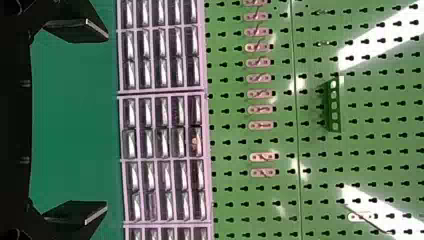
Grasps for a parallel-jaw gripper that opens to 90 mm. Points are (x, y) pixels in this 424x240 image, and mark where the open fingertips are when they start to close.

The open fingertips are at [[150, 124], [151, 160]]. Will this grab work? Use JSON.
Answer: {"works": false, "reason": "misses"}

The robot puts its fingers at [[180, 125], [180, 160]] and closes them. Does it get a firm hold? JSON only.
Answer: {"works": true}

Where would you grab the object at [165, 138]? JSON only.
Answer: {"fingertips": [[178, 125], [178, 160]]}

